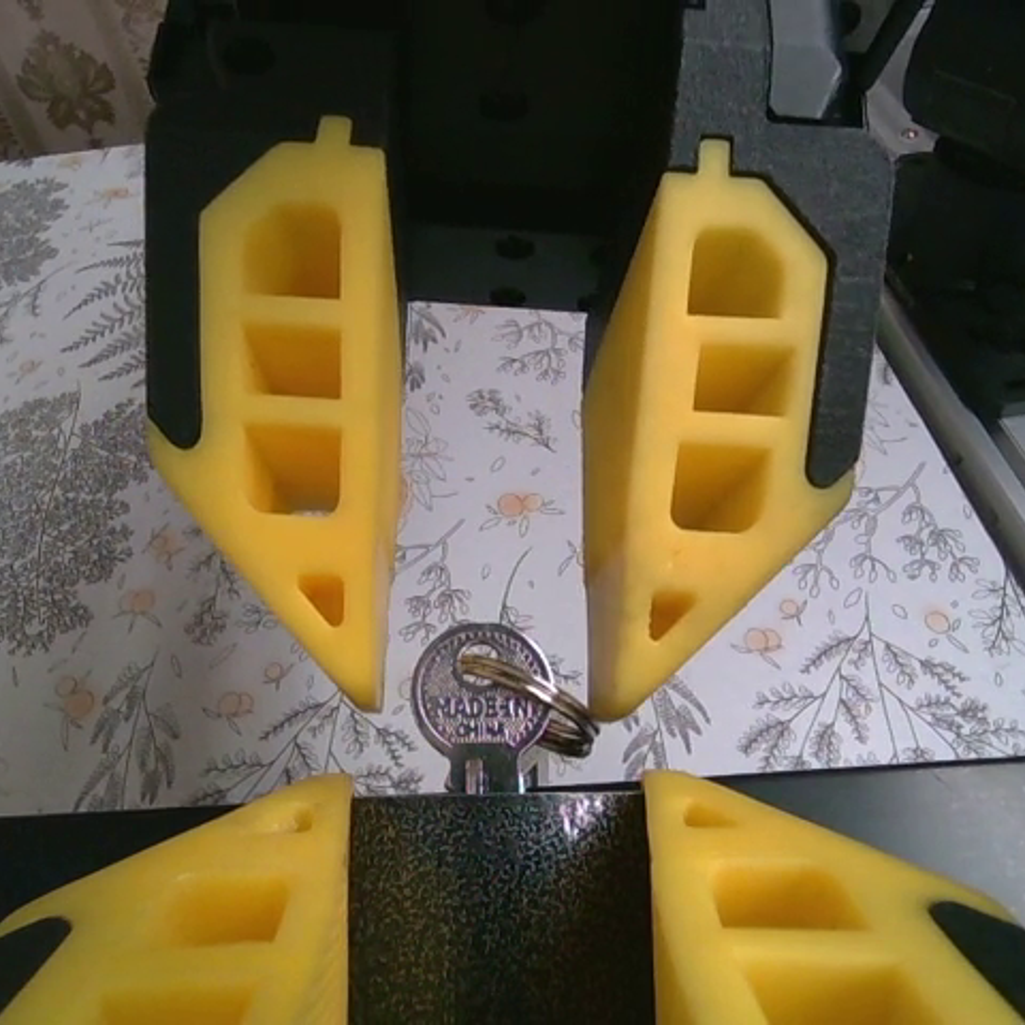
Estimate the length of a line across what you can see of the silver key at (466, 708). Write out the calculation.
Actual size ≈ 1.5 cm
Opposite edges: (415, 708), (549, 708)
Size in the image = 549 − 415 = 134 px
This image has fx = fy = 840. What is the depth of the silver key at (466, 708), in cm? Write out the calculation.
Distance from the camera = focal length × actual size / size in the image = 840 × 1.5 / 134 = 9.4 cm
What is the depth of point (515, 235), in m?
0.132
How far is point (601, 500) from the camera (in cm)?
11.2
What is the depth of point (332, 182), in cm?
9.1
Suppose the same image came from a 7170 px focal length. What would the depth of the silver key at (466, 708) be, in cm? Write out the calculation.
Distance from the camera = focal length × actual size / size in the image = 7170 × 1.5 / 134 = 80.3 cm
